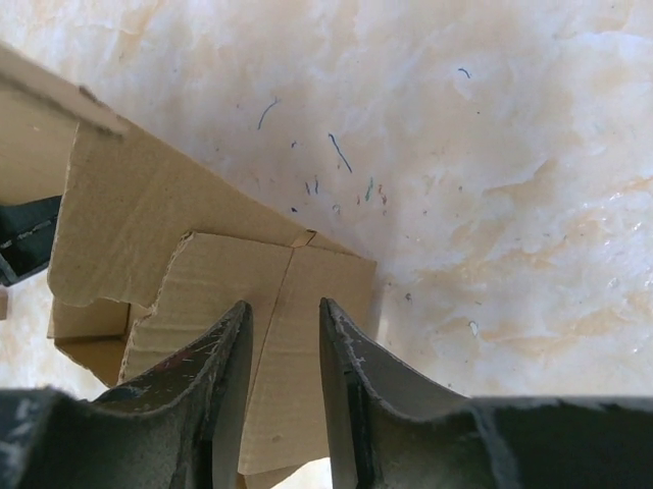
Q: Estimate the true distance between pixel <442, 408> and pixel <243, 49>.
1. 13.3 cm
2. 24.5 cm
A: 2
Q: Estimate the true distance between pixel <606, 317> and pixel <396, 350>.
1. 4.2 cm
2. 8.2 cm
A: 2
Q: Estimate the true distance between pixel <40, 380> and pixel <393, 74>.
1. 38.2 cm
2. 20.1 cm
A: 1
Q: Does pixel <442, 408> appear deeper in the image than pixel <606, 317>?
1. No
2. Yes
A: 1
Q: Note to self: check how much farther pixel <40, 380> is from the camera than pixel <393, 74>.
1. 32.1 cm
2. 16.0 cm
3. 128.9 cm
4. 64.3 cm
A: 2
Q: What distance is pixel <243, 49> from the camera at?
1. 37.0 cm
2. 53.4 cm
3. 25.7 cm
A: 3
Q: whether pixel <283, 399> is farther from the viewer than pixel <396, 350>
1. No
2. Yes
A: 1
